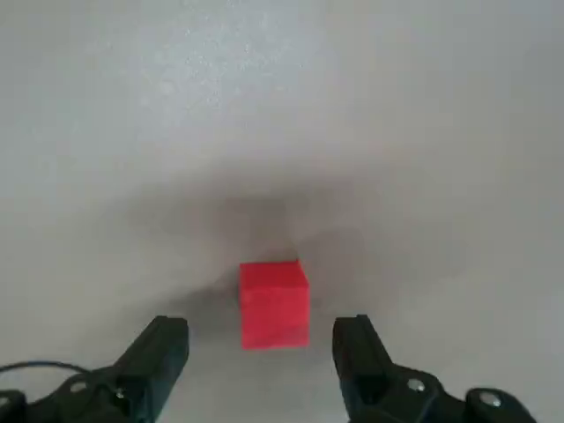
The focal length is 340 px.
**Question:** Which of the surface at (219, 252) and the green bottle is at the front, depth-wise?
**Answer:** can't see any green bottle

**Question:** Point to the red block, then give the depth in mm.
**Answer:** (274, 303), 167 millimeters

